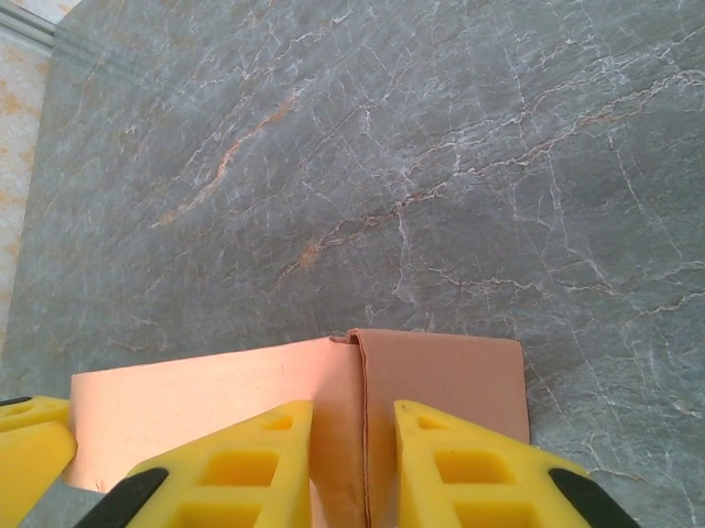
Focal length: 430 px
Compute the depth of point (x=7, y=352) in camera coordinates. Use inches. Around 21.5 inches
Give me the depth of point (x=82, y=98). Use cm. Around 50.4 centimetres
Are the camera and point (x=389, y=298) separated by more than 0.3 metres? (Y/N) N
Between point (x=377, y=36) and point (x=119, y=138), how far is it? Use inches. Around 12.3 inches
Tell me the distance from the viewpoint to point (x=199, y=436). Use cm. Around 12.1 centimetres
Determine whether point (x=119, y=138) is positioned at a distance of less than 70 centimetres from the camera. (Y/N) Y
